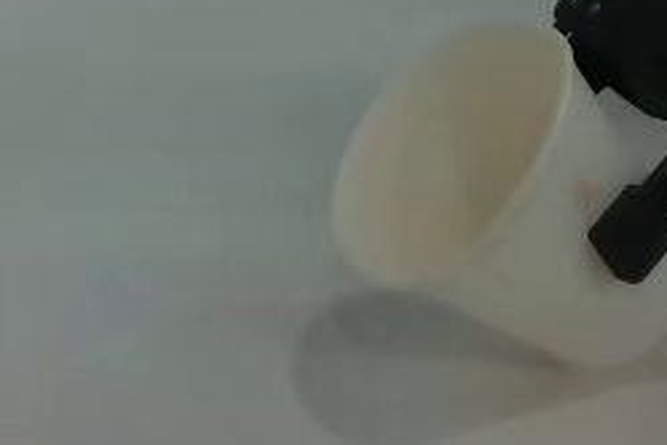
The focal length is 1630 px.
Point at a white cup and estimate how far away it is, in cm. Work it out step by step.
Pixel: (486, 162)
Edges: (407, 69), (591, 365)
Apparent span = sqrt((591 - 407)**2 + (365 - 69)**2) = 349 px
Physical span ~ 9.6 cm
Distance = focal length * physical span / apparent span = 1630 * 9.6 / 349 = 44.8 cm
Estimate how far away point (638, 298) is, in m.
0.435
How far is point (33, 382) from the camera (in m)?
0.476
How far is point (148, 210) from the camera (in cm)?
55.5
